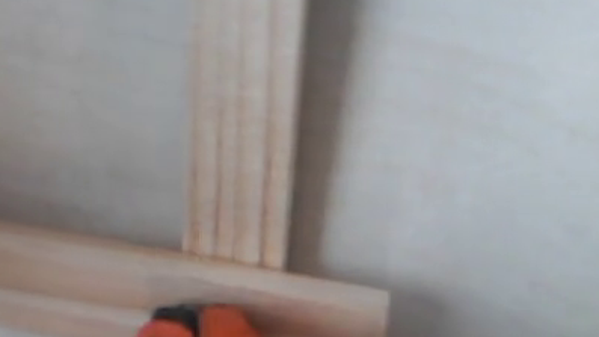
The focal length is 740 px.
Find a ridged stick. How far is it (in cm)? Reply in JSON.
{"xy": [249, 44], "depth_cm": 10.9}
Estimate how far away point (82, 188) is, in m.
0.14
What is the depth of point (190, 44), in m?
0.11
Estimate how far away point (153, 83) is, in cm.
12.6
